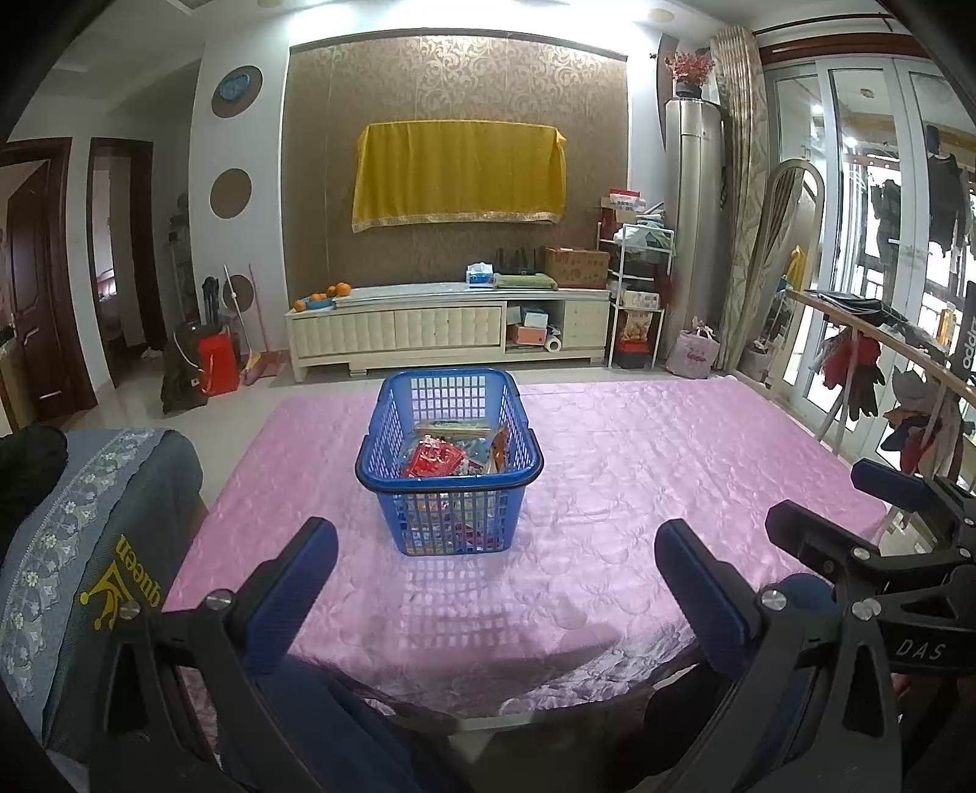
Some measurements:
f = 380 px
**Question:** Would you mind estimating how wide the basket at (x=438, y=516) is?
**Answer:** 17.9 centimetres

